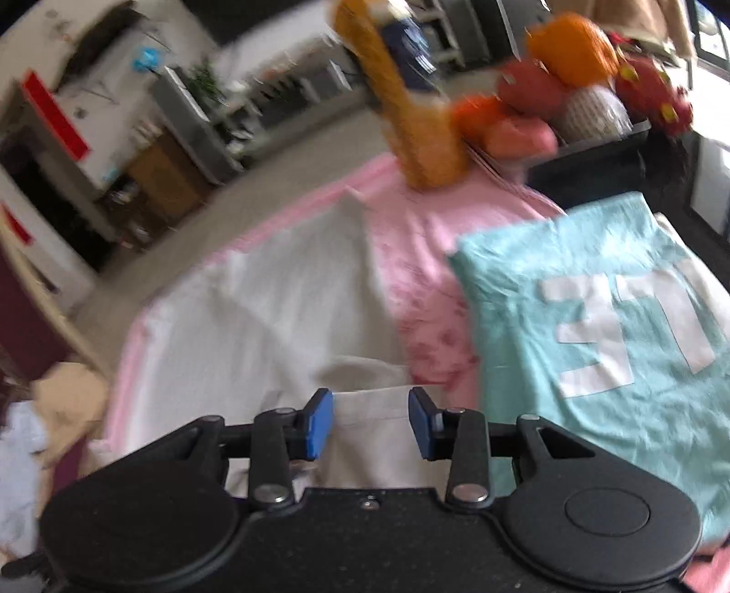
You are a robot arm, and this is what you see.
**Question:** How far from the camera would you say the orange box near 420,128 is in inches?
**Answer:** About 12.5 in

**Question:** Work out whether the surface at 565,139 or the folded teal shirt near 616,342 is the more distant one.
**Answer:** The surface at 565,139

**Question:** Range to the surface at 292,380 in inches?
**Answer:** About 11.4 in

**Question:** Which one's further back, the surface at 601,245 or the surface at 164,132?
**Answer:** The surface at 164,132

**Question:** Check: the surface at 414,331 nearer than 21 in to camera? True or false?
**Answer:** True

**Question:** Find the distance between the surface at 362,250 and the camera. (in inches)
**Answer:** About 14.2 in

